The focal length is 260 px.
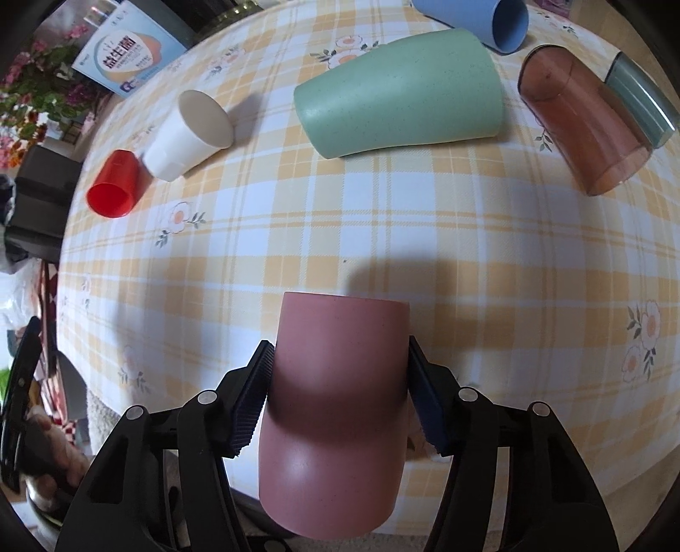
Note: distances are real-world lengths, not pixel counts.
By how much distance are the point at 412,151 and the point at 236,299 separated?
0.153 meters

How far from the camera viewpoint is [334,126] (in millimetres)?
120

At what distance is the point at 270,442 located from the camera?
8.7 cm

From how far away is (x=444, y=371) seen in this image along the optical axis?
0.086 metres

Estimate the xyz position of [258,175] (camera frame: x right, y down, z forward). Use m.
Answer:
(-0.057, -0.080, 0.178)

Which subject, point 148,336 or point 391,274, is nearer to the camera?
point 391,274

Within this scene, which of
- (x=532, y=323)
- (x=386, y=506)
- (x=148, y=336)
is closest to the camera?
(x=386, y=506)

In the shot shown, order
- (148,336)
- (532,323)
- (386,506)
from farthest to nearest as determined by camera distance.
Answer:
(148,336) → (532,323) → (386,506)

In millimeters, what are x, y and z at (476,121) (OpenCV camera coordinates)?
(72, -83, 101)

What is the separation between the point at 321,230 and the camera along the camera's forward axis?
15.9cm

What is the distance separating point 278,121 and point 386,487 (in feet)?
0.799

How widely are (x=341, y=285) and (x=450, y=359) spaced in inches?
2.94

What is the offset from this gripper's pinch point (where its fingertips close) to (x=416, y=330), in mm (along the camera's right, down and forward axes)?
(43, -10, 8)

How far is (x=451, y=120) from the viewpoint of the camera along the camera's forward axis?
0.105 metres

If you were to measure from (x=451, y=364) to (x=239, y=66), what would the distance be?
35.4 cm

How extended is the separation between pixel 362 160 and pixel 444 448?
0.524ft

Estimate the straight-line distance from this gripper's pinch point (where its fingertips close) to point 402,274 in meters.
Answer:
0.056

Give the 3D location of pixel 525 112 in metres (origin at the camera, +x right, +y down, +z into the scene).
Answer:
(0.142, -0.128, 0.125)

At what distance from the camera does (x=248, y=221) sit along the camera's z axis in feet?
0.577

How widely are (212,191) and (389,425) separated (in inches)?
8.08

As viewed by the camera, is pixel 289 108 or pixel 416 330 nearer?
pixel 416 330

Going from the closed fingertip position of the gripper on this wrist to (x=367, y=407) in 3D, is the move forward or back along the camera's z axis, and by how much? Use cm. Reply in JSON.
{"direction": "back", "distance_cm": 4.7}

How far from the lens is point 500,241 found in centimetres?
12.8

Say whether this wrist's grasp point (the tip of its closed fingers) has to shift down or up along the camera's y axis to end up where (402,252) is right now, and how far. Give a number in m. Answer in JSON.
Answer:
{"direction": "up", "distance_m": 0.054}

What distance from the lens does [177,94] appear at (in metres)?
0.247

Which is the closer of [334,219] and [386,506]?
[386,506]

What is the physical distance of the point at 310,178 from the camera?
0.165 meters
